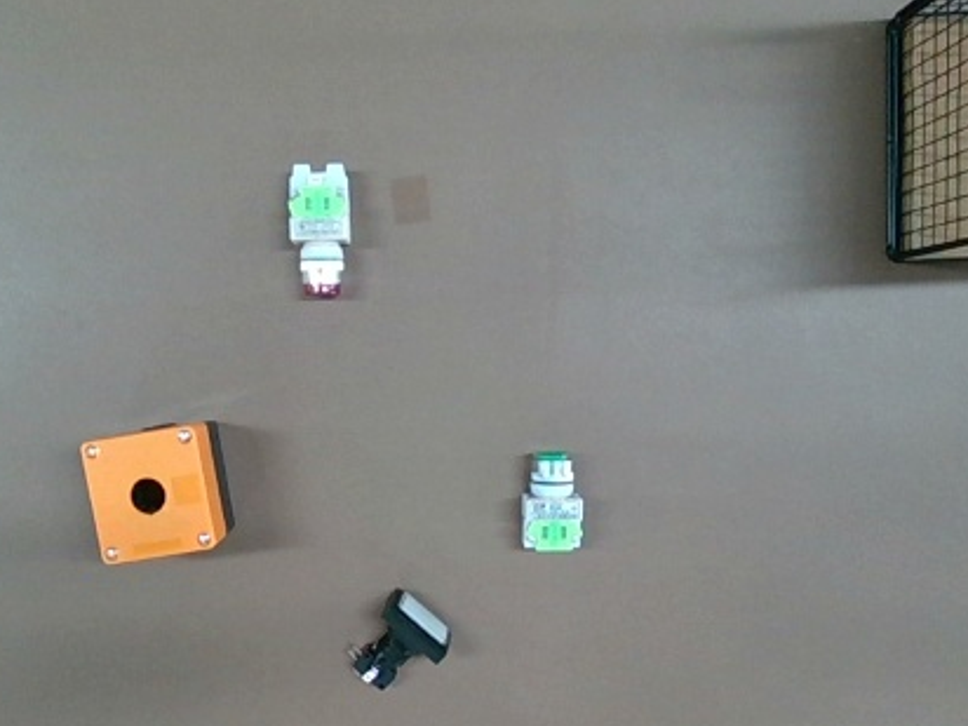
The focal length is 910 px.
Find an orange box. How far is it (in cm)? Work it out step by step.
Location: (158, 487)
Endpoints: (92, 504), (224, 480)
Size in the image = √((224 − 92)² + (504 − 480)²) = 134 px
Real size ≈ 8.1 cm
Depth = focal length × real size ÷ size in the image = 910 × 8.1 ÷ 134 = 55.0 cm
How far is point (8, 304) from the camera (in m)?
0.601
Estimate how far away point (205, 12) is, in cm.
58.6
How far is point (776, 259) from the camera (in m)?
0.606
